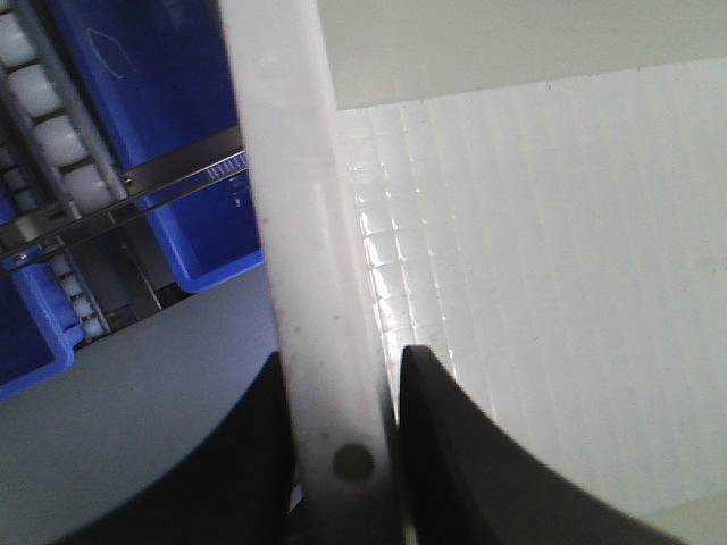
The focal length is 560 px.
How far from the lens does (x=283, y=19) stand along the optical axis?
92mm

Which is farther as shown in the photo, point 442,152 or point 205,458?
point 442,152

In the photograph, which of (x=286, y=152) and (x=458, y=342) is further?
(x=458, y=342)

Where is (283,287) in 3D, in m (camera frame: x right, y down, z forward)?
(-0.010, 0.006, 0.087)

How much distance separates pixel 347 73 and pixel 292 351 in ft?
0.601

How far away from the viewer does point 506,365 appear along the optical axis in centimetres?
30.4

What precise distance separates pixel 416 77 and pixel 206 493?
9.58 inches

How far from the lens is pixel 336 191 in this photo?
0.297 ft

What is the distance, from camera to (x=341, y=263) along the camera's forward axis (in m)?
0.089

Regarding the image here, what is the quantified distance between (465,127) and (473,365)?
5.08 inches

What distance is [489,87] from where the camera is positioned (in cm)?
31.6

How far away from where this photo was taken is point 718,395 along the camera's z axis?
0.342m

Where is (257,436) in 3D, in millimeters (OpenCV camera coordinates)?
(-13, 28, 81)

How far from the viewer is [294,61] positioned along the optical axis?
9.2cm

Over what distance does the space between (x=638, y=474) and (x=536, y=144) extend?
0.637ft

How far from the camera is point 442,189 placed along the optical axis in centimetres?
30.3

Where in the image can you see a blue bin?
[160,149]
